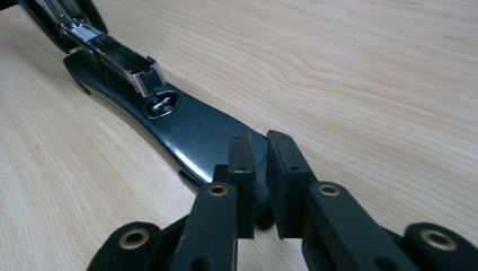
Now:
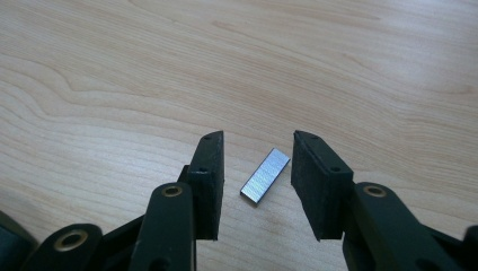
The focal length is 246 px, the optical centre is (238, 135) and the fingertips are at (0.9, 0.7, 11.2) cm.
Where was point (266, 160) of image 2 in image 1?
out of view
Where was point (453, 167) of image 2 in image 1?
out of view
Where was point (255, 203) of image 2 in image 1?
out of view
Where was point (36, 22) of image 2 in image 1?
[272, 20]
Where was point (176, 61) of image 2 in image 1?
[412, 62]
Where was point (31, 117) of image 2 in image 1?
[277, 83]
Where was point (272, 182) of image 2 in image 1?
out of view
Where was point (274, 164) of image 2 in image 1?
out of view
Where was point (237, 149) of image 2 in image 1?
out of view
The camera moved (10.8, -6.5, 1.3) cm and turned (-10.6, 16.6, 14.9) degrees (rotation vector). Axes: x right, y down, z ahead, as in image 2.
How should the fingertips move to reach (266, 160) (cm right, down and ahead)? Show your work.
Same point in image 1: out of view, so can't triangulate
Depth by eye ≈ 15.1 cm
Right of the camera = (x − centre x) × depth / focal length = (266 − 238) × 15.1 / 246 = 1.7 cm
Down from the camera = (y − centre y) × depth / focal length = (160 − 135) × 15.1 / 246 = 1.5 cm
Offset = (right, down, depth) − fingertips = (1.7, 1.5, 15.1) − (0.9, 0.7, 11.2) = (0.8, 0.8, 3.9) cm
Between the fingers? no
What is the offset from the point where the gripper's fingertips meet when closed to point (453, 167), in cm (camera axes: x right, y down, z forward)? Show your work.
Same point in image 1: out of view, so can't triangulate
Depth by eye ≈ 15.9 cm
Right of the camera ≈ 14.1 cm
Down from the camera ≈ 2.1 cm
Offset = (right, down, depth) − fingertips = (14.1, 2.1, 15.9) − (0.9, 0.7, 11.2) = (13.2, 1.4, 4.7) cm
Between the fingers? no
